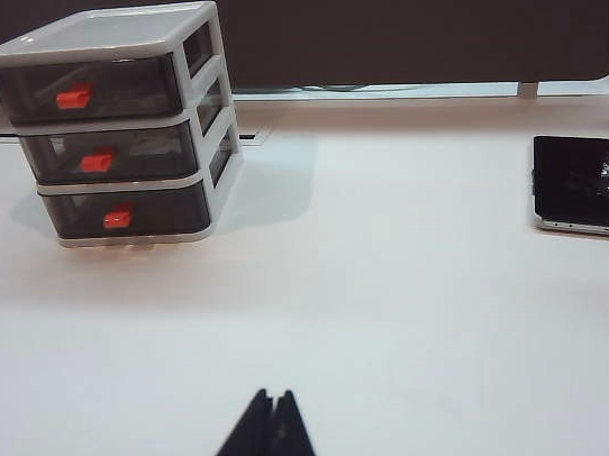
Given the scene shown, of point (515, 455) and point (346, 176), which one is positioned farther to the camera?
point (346, 176)

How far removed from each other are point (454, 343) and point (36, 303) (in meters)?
0.286

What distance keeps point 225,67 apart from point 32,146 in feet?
0.620

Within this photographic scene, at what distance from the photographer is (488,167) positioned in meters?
0.476

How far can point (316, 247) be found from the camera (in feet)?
1.296

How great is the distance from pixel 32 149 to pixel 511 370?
359 millimetres

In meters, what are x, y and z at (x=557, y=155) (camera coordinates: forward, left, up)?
(0.459, -0.232, 0.066)

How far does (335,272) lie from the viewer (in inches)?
14.42

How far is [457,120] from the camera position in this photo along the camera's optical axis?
0.580 metres

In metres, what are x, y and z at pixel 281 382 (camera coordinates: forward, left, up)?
(0.287, 0.013, -0.085)

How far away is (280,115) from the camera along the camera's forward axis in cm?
65.5

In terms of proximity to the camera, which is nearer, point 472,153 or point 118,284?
point 118,284

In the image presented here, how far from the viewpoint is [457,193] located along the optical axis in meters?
0.441

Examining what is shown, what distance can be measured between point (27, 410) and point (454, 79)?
21.43 inches

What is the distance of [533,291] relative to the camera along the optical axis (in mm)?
327

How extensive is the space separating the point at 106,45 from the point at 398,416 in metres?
0.292

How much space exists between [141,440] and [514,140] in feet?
1.444

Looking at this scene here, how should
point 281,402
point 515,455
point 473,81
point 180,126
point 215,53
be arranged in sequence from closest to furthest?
point 515,455
point 281,402
point 180,126
point 215,53
point 473,81

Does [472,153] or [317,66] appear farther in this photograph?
[317,66]

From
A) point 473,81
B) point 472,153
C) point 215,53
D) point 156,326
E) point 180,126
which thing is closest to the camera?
point 156,326

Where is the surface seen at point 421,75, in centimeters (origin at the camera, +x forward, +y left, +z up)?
(62.1, -14.5, 18.8)

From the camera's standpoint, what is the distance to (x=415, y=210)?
0.425 m

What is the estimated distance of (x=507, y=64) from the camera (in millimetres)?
590
